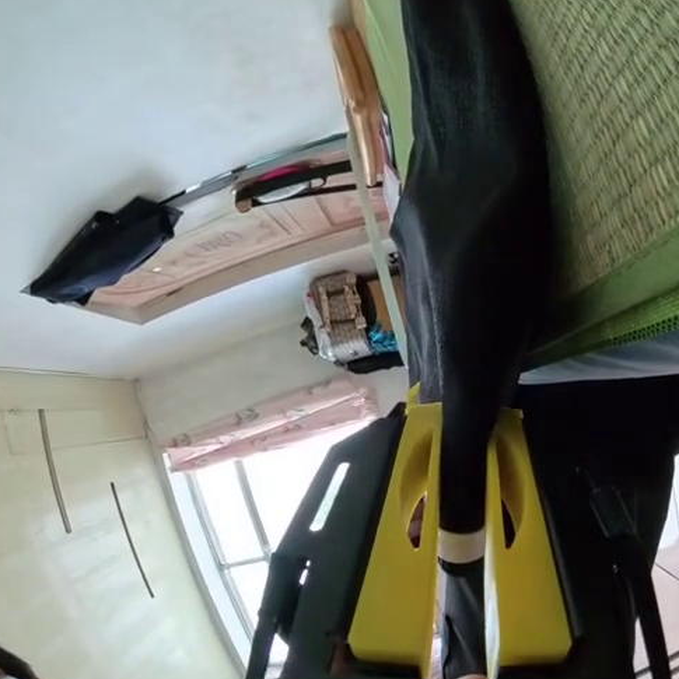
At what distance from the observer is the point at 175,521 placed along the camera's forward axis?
4.050 meters

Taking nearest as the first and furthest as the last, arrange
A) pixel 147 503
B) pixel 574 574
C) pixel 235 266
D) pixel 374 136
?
1. pixel 574 574
2. pixel 374 136
3. pixel 235 266
4. pixel 147 503

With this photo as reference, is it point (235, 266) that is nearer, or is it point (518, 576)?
point (518, 576)

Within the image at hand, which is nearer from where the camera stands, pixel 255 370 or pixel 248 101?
pixel 248 101

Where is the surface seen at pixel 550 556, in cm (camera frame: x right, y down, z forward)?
(3.9, 4.1, 5.9)

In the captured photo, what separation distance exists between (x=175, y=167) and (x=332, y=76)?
0.686 m

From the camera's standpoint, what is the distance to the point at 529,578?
0.057m

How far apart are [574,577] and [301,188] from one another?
1.755 m

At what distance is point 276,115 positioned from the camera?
4.466 ft

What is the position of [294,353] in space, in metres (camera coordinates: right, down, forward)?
(-0.427, 0.125, 3.811)

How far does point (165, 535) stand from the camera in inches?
150.69

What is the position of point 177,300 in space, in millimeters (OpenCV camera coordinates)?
(-1184, -309, 2854)

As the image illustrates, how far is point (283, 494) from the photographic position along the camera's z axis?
390.7 cm

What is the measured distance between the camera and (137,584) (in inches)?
123.05

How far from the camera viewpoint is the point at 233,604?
3995mm

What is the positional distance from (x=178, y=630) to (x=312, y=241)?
152.42 inches

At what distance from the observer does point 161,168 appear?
147.7cm

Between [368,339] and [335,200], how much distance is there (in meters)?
1.129

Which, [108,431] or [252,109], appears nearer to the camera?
[252,109]

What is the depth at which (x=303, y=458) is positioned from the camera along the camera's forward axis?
12.670 ft

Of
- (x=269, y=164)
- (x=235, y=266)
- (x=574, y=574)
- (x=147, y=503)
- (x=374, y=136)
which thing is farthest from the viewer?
(x=147, y=503)

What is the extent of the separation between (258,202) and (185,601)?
4.039 m

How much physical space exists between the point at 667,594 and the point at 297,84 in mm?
2243
